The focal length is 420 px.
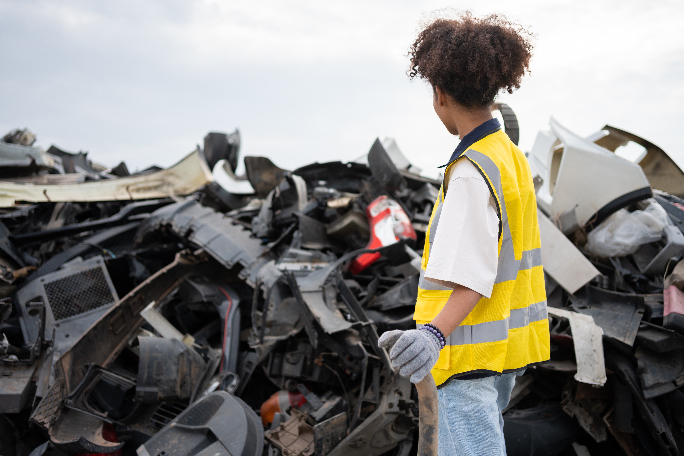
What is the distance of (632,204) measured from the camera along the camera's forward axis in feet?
11.2

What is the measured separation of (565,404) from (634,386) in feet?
1.30

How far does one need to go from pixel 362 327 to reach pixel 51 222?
192 inches

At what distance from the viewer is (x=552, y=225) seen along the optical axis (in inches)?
127

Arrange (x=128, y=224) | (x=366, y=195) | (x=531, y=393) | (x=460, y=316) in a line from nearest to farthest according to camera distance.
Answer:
1. (x=460, y=316)
2. (x=531, y=393)
3. (x=366, y=195)
4. (x=128, y=224)

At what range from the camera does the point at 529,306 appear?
142 cm

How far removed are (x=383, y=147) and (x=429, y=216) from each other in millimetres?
856

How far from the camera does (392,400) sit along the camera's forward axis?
2.43 meters

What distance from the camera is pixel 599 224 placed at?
349cm

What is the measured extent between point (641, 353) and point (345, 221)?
251cm

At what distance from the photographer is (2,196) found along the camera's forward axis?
532 centimetres

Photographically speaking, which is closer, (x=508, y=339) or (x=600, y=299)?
(x=508, y=339)

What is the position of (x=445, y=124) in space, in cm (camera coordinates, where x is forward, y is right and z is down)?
(147, 36, -36)

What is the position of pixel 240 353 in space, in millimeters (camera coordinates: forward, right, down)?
(3607, -868, 1070)

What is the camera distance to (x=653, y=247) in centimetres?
328

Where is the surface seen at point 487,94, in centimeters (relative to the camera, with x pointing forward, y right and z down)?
(136, 47, -43)

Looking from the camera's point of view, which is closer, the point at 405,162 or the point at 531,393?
the point at 531,393

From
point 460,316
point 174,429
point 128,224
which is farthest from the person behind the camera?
point 128,224

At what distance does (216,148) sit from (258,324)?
14.5 feet

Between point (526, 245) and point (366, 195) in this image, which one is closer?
point (526, 245)

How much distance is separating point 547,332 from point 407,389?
121 cm

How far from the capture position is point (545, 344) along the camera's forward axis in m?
1.49

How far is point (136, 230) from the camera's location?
508 centimetres
